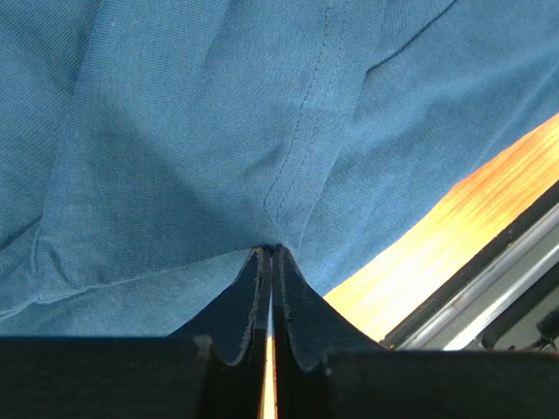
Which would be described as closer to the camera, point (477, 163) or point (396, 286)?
point (477, 163)

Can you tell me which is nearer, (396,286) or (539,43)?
(539,43)

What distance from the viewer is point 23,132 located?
5.00 inches

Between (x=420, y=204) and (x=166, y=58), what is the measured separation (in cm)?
10.6

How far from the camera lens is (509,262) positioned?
253 mm

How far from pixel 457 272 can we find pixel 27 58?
21.5 centimetres

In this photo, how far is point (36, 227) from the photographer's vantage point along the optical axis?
13.6 centimetres

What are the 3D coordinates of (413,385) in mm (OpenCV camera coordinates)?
(9, 12, 31)

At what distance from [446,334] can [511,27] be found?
0.528ft

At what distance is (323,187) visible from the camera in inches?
6.20

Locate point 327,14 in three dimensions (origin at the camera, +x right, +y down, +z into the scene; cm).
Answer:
(1.4, -5.7, 13.0)

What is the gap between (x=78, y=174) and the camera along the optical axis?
0.126m

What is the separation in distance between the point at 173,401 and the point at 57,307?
0.433 ft

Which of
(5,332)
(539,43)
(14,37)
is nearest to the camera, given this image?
(14,37)

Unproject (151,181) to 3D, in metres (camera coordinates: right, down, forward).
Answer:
(-0.039, -0.009, 0.135)

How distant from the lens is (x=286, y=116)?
0.455 feet

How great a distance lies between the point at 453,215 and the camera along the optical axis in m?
0.207

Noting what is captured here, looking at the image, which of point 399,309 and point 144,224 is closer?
point 144,224

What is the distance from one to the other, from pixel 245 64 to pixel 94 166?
5.3 cm

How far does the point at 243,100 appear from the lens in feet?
0.437

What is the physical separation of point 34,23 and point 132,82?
0.030 metres

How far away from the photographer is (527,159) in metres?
0.211

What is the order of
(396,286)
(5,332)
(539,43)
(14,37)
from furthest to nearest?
(396,286)
(539,43)
(5,332)
(14,37)
